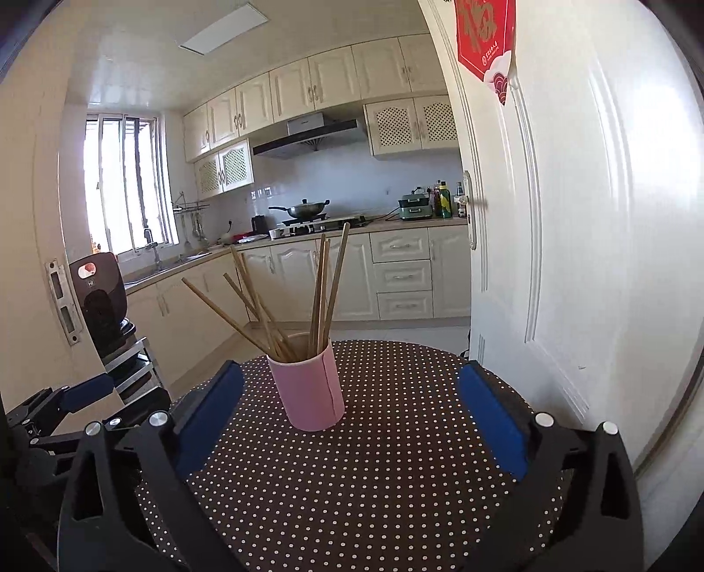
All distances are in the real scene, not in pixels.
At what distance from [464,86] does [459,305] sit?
4.750 ft

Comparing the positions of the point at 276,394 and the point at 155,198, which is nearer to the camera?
the point at 276,394

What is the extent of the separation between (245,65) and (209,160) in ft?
3.164

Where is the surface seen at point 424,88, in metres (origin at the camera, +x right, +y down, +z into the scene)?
(0.500, -1.354, 1.427)

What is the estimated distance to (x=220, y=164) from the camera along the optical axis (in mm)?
2061

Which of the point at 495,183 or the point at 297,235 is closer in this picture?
the point at 495,183

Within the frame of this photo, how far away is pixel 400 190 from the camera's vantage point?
79.98 inches

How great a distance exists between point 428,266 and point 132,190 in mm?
2371

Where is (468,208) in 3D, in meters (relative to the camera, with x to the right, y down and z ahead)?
(0.344, -0.232, 0.718)

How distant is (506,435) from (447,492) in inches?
7.24

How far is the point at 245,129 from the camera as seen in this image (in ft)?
5.924

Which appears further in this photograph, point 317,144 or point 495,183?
point 317,144

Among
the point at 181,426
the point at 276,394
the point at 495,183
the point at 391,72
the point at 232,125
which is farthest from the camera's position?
the point at 232,125

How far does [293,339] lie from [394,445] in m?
0.176

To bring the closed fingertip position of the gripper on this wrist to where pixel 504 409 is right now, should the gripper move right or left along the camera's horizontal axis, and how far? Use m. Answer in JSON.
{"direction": "right", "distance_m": 0.052}

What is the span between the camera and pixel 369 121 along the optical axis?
1.688 metres

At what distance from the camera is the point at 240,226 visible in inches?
97.25

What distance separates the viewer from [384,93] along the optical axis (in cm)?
150.7

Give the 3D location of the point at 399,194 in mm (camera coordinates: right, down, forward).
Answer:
(385, -737, 2043)

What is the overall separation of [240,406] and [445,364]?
0.314 meters

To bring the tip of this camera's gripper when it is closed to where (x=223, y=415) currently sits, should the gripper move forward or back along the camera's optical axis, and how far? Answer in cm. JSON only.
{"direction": "back", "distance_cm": 4.0}

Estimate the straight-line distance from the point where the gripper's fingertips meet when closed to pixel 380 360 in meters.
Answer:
0.315

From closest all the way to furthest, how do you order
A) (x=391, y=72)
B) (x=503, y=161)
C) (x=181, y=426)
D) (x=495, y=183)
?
(x=181, y=426), (x=503, y=161), (x=495, y=183), (x=391, y=72)

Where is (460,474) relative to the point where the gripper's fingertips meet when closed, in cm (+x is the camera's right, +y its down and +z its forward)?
(10.6, 14.5, 7.4)

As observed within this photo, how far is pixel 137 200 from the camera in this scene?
162.1cm

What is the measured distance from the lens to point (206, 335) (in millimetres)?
1729

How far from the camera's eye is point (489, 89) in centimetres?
40.0
